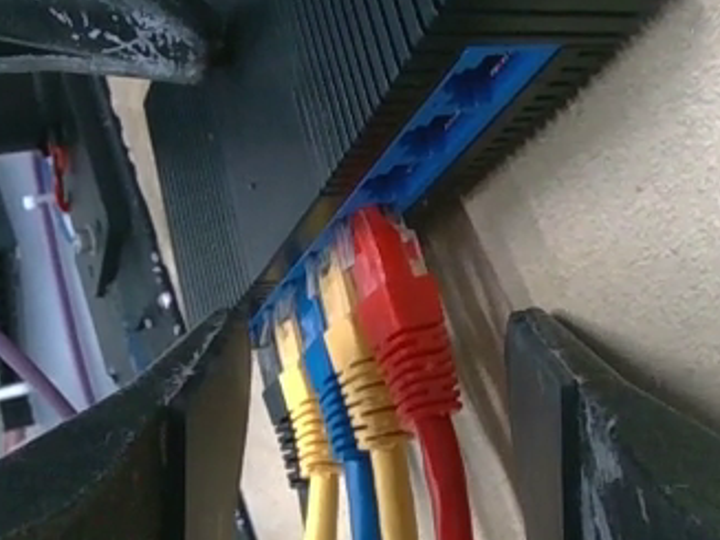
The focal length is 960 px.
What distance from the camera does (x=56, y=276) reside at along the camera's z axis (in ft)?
1.78

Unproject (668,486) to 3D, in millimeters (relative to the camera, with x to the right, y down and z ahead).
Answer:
(25, 18, 78)

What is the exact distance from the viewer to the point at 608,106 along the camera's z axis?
127mm

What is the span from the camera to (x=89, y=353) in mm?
509

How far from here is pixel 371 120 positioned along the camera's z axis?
0.393ft

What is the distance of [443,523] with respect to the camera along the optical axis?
14.1 cm

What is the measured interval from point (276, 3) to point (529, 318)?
0.06 m

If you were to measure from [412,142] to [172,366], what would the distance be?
0.04 metres

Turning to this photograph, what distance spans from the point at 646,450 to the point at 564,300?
0.06 metres

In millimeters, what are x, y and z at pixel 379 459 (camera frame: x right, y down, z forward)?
(3, 31, 158)

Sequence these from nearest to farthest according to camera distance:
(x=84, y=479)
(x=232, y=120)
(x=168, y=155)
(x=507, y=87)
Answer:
(x=84, y=479)
(x=507, y=87)
(x=232, y=120)
(x=168, y=155)

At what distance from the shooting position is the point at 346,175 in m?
0.13

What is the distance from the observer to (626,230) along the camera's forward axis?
12.9 cm

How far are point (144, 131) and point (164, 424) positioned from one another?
0.27 metres

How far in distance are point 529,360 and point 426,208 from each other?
0.135 feet

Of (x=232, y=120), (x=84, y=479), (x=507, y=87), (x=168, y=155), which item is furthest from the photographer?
(x=168, y=155)

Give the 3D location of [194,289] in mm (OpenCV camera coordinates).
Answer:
(-36, 4, 212)

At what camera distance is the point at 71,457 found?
8.9cm

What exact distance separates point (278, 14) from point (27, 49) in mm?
52

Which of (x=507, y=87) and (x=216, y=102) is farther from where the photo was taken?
(x=216, y=102)

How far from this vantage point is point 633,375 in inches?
5.26

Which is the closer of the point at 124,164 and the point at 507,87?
the point at 507,87

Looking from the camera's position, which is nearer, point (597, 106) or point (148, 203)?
point (597, 106)
